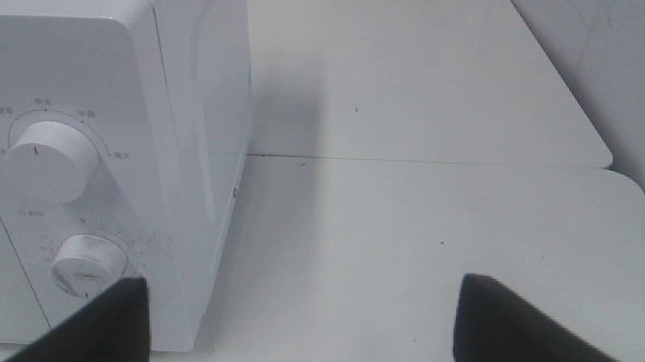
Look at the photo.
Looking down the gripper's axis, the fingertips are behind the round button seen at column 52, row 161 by 13.1 cm.
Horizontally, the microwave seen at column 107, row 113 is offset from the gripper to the left.
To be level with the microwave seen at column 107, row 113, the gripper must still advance 14.1 cm.
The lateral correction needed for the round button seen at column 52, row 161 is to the left.
